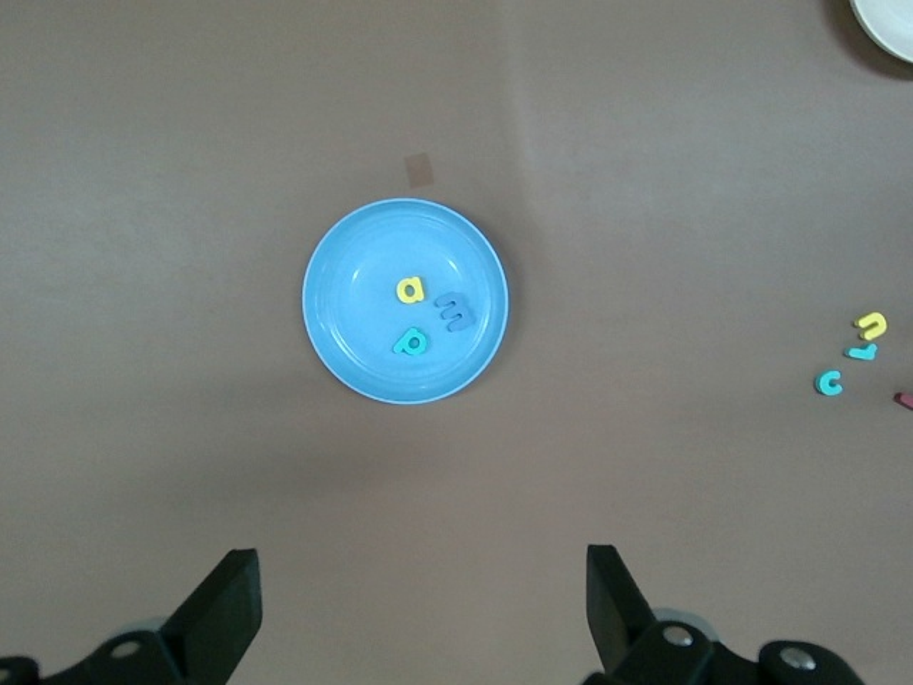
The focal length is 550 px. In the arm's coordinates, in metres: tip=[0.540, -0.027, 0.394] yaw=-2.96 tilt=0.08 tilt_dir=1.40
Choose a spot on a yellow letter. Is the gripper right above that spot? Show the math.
Yellow letter: pixel (411, 291)
Spot straight below the gripper: (461, 346)
Offset right in the image ≈ -0.049 m
Offset up in the image ≈ 0.055 m
Image right, in the arm's axes = (cos(yaw), sin(yaw)) = (cos(-2.96), sin(-2.96)) = (-0.984, -0.181)
Image up, in the arm's axes = (-sin(yaw), cos(yaw)) = (0.181, -0.984)
Move = offset right * image right + offset up * image up = -0.049 * (-0.984, -0.181) + 0.055 * (0.181, -0.984) = (0.058, -0.045) m
Goal = tip + move = (0.540, -0.027) + (0.058, -0.045) = (0.598, -0.072) m
Length of the move = sqrt(0.058^2 + (-0.045)^2) = 0.073 m
Lined up (within 0.02 m)? 0.073 >= 0.02, so no
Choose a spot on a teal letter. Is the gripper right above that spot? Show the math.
Teal letter: pixel (411, 341)
Spot straight below the gripper: (461, 346)
Offset right in the image ≈ -0.051 m
Offset up in the image ≈ 0.005 m
Image right, in the arm's axes = (cos(yaw), sin(yaw)) = (cos(-2.96), sin(-2.96)) = (-0.984, -0.181)
Image up, in the arm's axes = (-sin(yaw), cos(yaw)) = (0.181, -0.984)
Move = offset right * image right + offset up * image up = -0.051 * (-0.984, -0.181) + 0.005 * (0.181, -0.984) = (0.051, 0.004) m
Goal = tip + move = (0.540, -0.027) + (0.051, 0.004) = (0.591, -0.023) m
Length of the move = sqrt(0.051^2 + 0.004^2) = 0.051 m
Lined up (within 0.02 m)? 0.051 >= 0.02, so no
